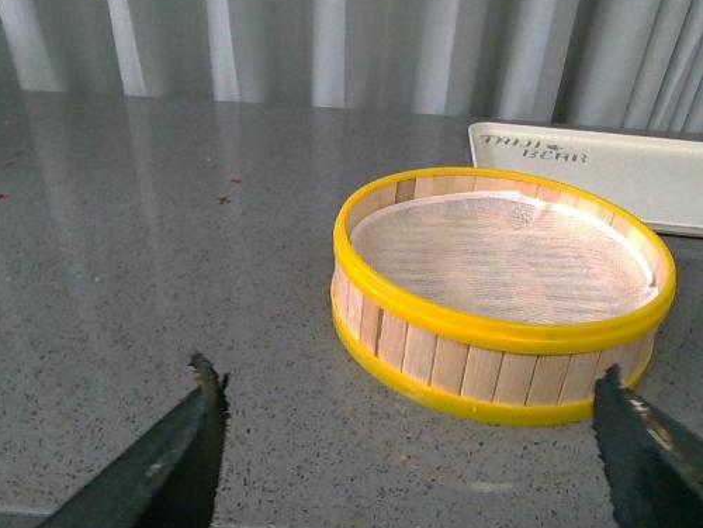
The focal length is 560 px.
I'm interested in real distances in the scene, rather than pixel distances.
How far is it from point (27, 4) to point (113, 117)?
20.0cm

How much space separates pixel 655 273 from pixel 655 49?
53.8 centimetres

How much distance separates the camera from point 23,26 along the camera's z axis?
0.781 metres

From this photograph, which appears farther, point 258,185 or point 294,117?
point 294,117

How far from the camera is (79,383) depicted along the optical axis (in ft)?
1.050

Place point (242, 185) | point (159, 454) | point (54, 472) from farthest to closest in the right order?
point (242, 185) > point (54, 472) > point (159, 454)

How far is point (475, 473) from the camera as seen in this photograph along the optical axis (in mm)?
279

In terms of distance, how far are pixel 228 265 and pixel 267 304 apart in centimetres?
6.2

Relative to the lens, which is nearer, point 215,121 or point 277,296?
point 277,296

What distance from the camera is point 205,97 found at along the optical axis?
840 millimetres

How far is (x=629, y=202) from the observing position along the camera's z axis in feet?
1.952

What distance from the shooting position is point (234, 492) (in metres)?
0.264

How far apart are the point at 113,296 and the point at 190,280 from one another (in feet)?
0.179

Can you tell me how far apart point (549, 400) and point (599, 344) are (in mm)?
41

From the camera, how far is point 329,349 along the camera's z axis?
35.6 cm

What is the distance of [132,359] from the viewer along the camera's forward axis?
0.340 meters

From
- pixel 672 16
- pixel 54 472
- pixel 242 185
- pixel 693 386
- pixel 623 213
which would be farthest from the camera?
pixel 672 16

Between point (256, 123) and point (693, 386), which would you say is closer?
point (693, 386)

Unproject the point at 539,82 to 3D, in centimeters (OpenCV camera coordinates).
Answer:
(25.9, -25.0, 77.9)

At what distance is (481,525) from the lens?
254 mm

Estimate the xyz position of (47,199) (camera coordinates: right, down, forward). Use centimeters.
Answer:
(-28.4, -6.0, 52.4)

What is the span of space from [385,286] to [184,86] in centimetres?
65.3

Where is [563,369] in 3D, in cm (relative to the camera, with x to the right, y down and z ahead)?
(11.0, 5.5, 29.0)
